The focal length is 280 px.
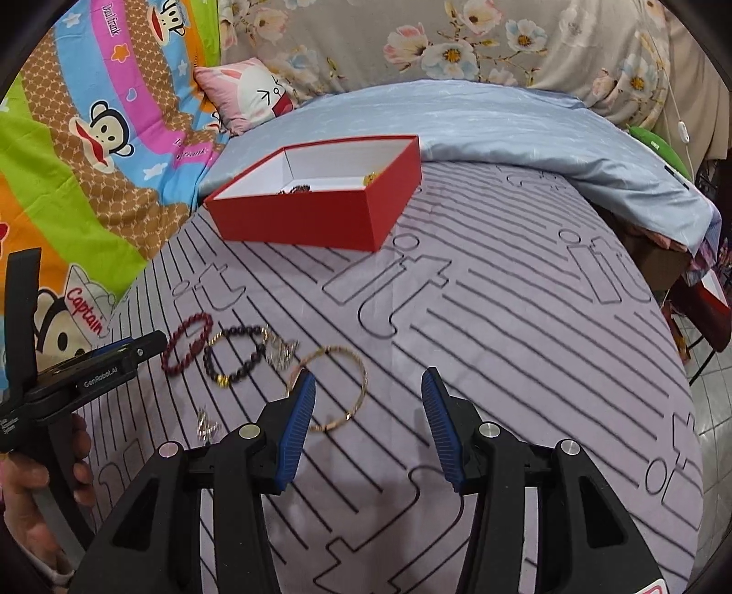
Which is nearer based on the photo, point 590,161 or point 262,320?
point 262,320

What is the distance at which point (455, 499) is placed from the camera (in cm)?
12.0

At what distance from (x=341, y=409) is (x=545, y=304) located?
0.17m

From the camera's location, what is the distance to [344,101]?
830 mm

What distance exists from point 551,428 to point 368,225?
0.691ft

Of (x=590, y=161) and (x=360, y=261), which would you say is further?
(x=590, y=161)

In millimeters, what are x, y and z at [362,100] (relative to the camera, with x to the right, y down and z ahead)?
(-19, -723, 799)

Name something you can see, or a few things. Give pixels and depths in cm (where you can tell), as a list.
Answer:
- pink pillow [247, 92]: 72.9 cm
- gold bangle [339, 389]
- light blue quilt [503, 119]: 48.2 cm

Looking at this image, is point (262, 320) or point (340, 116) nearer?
point (262, 320)

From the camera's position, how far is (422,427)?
15.3cm

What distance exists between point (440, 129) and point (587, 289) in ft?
1.31

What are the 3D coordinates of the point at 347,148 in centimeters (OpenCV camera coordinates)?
(-3.0, -23.2, 36.8)

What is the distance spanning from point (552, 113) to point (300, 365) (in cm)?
98.9

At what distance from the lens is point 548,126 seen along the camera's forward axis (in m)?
0.46

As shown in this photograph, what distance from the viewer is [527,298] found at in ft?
0.65

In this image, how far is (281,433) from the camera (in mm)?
78

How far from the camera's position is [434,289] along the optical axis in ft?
0.73

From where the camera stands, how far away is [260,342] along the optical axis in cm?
21.7
